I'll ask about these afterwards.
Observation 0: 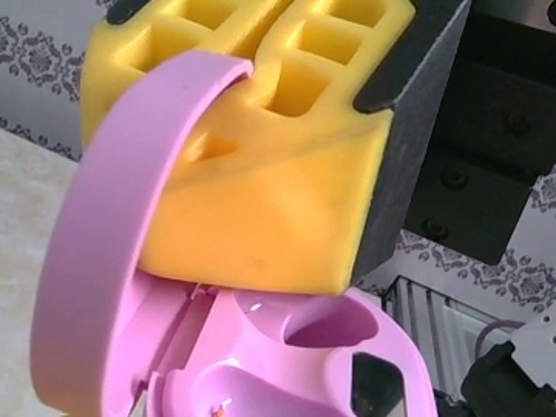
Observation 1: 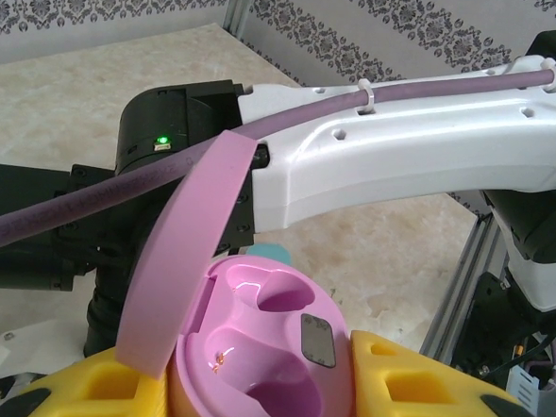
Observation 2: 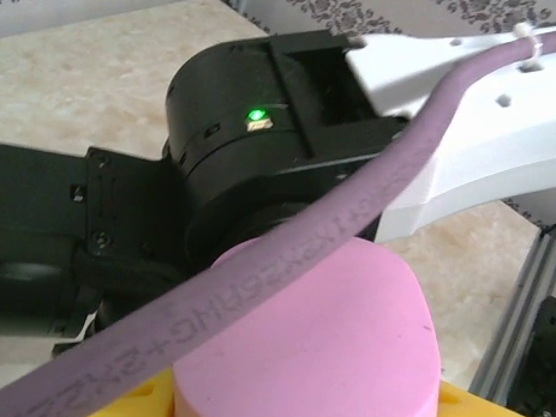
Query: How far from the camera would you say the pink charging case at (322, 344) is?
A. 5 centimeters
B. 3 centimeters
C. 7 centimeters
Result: C. 7 centimeters
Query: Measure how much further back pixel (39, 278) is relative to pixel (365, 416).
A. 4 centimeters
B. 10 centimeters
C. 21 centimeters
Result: B. 10 centimeters
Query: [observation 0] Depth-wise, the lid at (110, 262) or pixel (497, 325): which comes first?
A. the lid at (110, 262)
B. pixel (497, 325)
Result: A. the lid at (110, 262)
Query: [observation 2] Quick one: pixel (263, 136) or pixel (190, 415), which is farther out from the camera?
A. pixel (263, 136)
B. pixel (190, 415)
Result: A. pixel (263, 136)
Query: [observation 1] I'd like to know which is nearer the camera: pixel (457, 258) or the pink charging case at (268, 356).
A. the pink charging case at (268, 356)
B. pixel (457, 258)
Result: A. the pink charging case at (268, 356)
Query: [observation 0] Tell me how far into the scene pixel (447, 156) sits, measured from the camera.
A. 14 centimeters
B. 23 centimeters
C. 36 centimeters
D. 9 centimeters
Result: A. 14 centimeters
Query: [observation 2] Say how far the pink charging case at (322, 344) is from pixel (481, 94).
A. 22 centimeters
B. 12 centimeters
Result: B. 12 centimeters
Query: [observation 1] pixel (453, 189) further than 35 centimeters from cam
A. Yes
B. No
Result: B. No
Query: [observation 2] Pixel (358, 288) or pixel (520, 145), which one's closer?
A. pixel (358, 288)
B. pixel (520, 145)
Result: A. pixel (358, 288)
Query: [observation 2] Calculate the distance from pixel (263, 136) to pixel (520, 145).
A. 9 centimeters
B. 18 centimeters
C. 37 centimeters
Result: A. 9 centimeters
